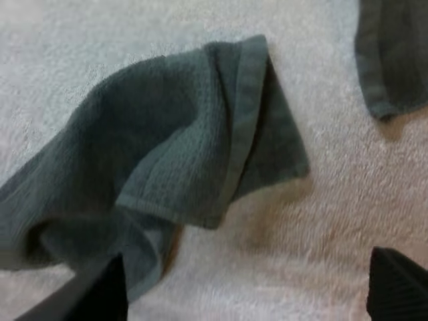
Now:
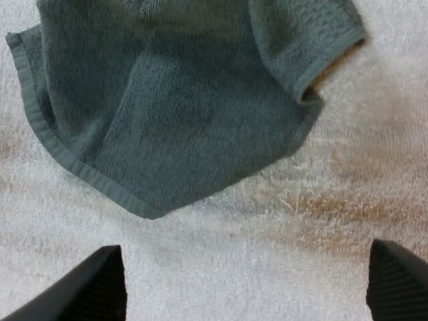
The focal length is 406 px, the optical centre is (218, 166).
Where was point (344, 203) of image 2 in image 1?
out of view
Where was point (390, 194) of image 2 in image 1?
out of view
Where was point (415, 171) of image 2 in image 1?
out of view
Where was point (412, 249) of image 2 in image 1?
out of view
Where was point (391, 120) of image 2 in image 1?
hidden
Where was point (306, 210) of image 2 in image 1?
out of view
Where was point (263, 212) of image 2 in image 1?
out of view
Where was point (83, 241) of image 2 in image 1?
out of view
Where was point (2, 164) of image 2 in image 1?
out of view
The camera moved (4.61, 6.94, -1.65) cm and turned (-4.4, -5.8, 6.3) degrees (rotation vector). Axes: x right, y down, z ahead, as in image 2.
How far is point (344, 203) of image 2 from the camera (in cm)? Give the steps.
In image 1: out of view, so can't triangulate
Depth by eye ≈ 30.4 cm
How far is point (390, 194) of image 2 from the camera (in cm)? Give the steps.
In image 1: out of view, so can't triangulate
Depth by eye ≈ 29.7 cm
